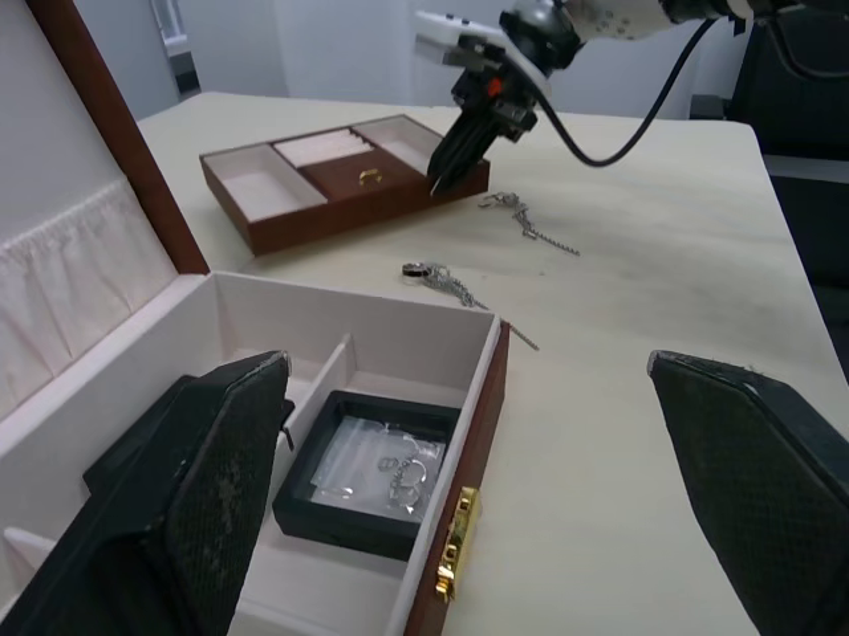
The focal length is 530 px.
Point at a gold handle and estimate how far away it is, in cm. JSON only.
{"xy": [460, 530], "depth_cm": 17.0}
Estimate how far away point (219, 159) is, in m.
0.463
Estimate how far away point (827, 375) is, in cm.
27.9
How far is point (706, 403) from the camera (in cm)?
8.1
